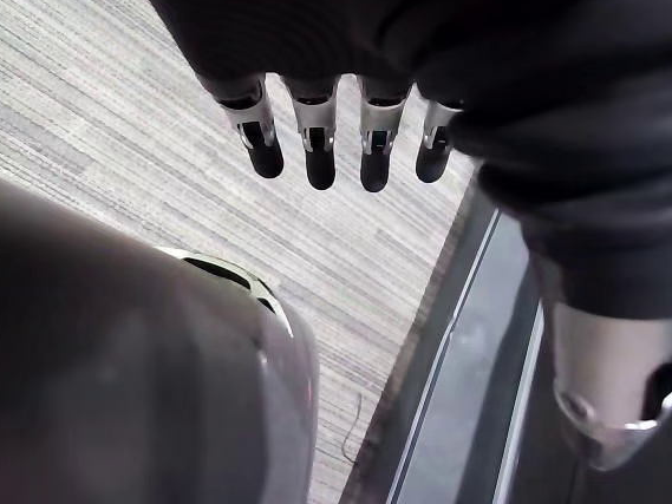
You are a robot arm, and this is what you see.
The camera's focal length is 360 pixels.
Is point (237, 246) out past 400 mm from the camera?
Yes.

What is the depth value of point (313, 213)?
65 cm.

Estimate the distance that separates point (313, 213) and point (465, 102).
59 cm.

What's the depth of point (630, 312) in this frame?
6 cm.

